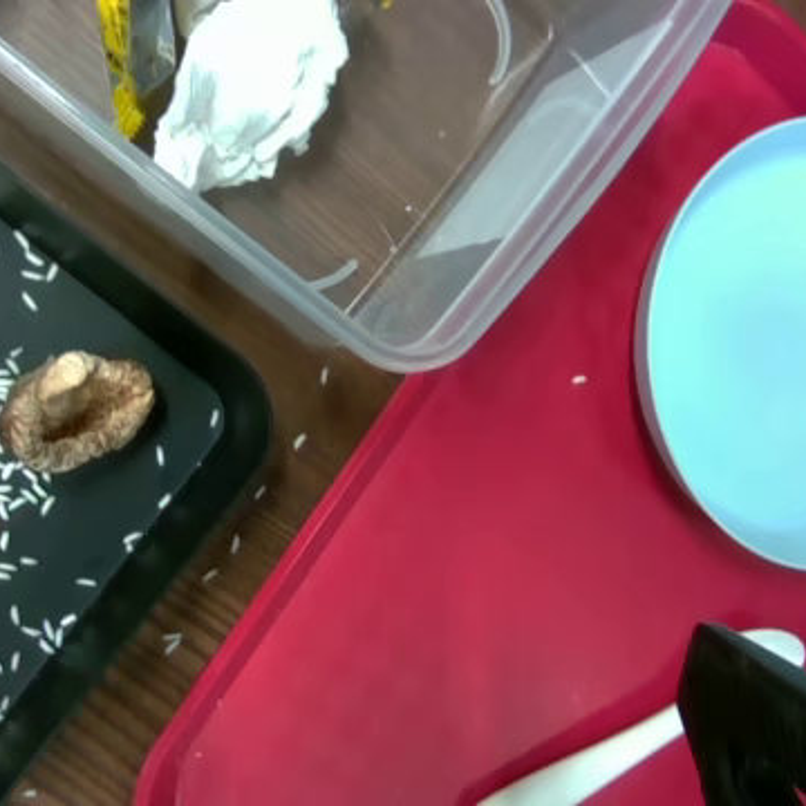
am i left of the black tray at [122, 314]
nope
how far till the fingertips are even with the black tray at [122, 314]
That'd be 6.3 inches.
